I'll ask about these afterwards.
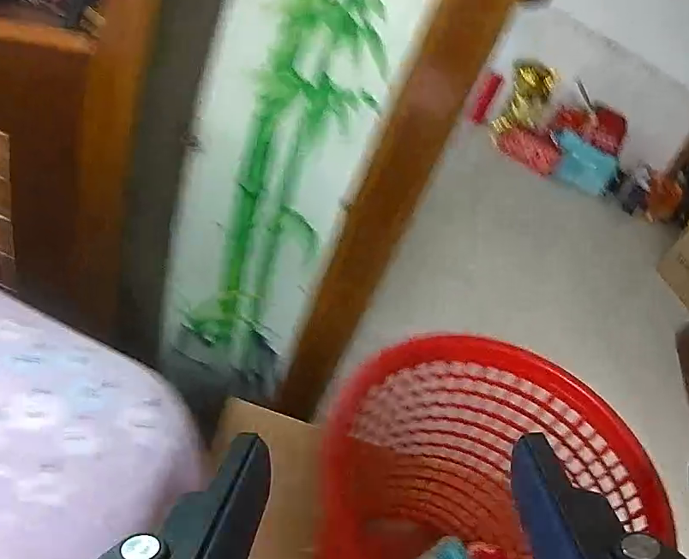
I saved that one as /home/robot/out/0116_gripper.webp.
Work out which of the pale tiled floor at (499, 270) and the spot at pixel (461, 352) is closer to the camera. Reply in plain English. Comparing how far the pale tiled floor at (499, 270) and the spot at pixel (461, 352) are from the camera, the nearer is the spot at pixel (461, 352).
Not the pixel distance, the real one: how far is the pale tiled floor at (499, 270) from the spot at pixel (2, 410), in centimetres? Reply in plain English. The vector from the pale tiled floor at (499, 270) to the spot at pixel (2, 410) has a length of 209 cm.
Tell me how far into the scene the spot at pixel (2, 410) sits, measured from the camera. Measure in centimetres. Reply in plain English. The camera sees the spot at pixel (2, 410) at a depth of 22 cm.
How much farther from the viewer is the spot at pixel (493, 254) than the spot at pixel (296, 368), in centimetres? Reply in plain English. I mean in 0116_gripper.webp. The depth gap between the spot at pixel (296, 368) and the farther spot at pixel (493, 254) is 169 cm.
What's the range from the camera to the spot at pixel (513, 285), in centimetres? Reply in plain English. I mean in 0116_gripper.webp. The estimated depth of the spot at pixel (513, 285) from the camera is 208 cm.
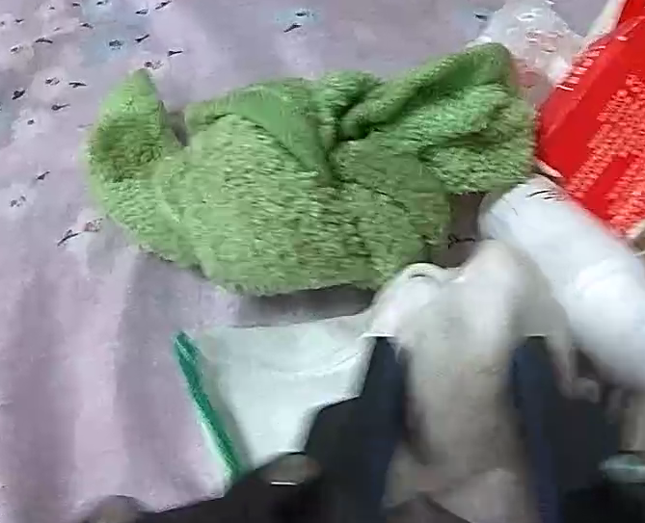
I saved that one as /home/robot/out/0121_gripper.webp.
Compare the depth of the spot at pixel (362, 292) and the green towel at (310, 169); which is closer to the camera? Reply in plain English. Measured from the camera, the closer of the spot at pixel (362, 292) and the green towel at (310, 169) is the green towel at (310, 169).
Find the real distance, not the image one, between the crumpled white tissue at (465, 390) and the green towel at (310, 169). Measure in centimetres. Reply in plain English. Between the crumpled white tissue at (465, 390) and the green towel at (310, 169), the distance is 6 cm.
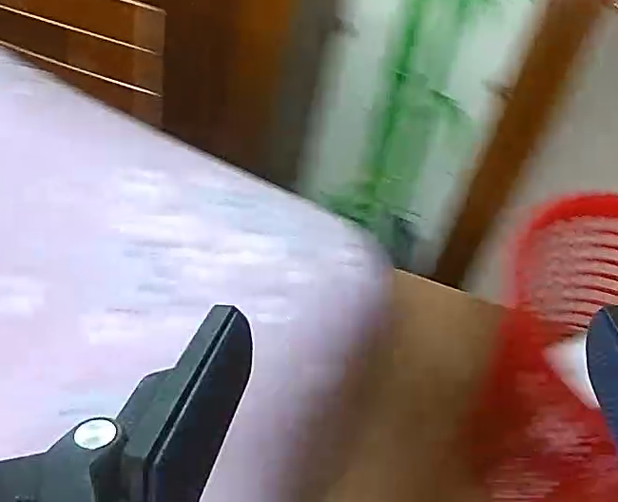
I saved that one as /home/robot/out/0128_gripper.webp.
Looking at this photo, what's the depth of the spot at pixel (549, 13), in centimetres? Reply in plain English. In camera coordinates, the spot at pixel (549, 13) has a depth of 40 cm.
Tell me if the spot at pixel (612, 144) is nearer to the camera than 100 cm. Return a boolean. false
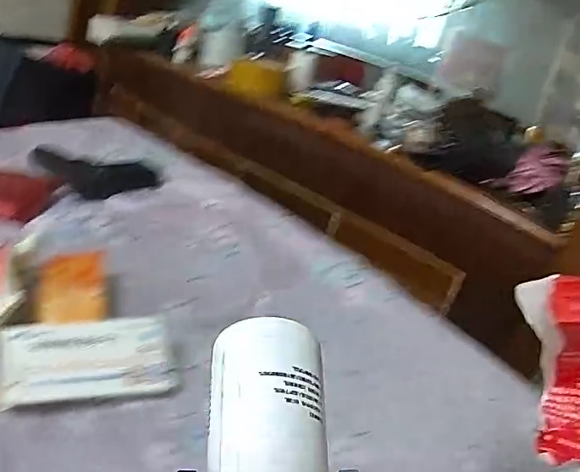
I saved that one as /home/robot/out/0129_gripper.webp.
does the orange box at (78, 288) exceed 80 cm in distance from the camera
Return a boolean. false
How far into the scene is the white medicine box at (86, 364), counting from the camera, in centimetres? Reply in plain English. Seen from the camera, the white medicine box at (86, 364) lies at a depth of 30 cm.
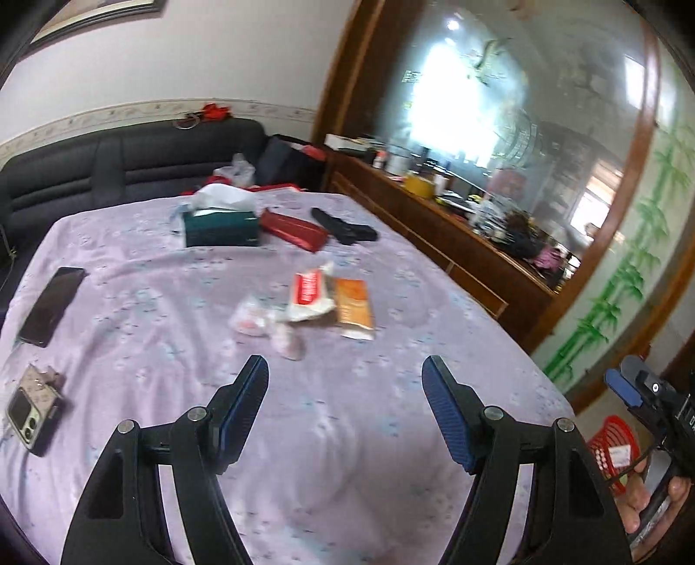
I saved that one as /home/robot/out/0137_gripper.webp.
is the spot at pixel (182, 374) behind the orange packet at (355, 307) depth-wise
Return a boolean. false
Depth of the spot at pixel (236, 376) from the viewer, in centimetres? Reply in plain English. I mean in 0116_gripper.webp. The depth of the spot at pixel (236, 376) is 78 cm.
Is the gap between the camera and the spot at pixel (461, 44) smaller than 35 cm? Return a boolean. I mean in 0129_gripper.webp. false
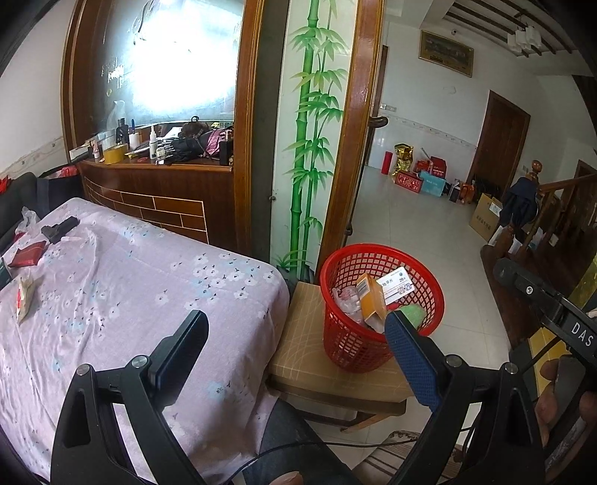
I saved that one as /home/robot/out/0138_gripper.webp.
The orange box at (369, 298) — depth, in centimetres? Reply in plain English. The scene depth at the orange box at (369, 298) is 33 cm.
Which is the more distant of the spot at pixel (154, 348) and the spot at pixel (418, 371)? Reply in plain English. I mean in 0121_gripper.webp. Between the spot at pixel (154, 348) and the spot at pixel (418, 371), the one lying at greater depth is the spot at pixel (154, 348).
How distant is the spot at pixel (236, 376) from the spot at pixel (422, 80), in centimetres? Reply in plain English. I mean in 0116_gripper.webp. The Euclidean distance from the spot at pixel (422, 80) to the spot at pixel (236, 376) measures 56 cm.
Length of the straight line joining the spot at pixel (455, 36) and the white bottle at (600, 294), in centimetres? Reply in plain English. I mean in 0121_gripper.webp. From the spot at pixel (455, 36) to the white bottle at (600, 294) it is 17 cm.
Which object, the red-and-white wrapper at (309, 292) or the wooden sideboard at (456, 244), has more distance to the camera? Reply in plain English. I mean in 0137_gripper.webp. Between the wooden sideboard at (456, 244) and the red-and-white wrapper at (309, 292), the one that lies farther from the camera is the wooden sideboard.
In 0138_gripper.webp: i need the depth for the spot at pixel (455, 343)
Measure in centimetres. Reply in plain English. The distance from the camera to the spot at pixel (455, 343) is 112 cm.
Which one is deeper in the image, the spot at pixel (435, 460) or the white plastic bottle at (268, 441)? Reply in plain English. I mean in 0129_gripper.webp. Between the white plastic bottle at (268, 441) and the spot at pixel (435, 460), the one lying at greater depth is the spot at pixel (435, 460).
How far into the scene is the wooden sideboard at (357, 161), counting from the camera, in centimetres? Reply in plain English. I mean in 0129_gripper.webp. Seen from the camera, the wooden sideboard at (357, 161) lies at a depth of 76 cm.
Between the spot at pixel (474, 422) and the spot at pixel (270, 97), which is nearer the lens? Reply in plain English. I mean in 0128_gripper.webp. Comparing the spot at pixel (270, 97) with the spot at pixel (474, 422), the nearer to the camera is the spot at pixel (474, 422).
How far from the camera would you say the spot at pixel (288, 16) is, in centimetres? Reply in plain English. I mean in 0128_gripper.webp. The spot at pixel (288, 16) is at a depth of 52 cm.
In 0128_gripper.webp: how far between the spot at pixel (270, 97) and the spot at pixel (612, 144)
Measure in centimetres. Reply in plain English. The Euclidean distance from the spot at pixel (270, 97) to the spot at pixel (612, 144) measures 191 cm.
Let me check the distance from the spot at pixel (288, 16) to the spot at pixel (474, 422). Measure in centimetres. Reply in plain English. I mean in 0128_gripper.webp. The direct distance between the spot at pixel (288, 16) and the spot at pixel (474, 422) works out to 39 cm.
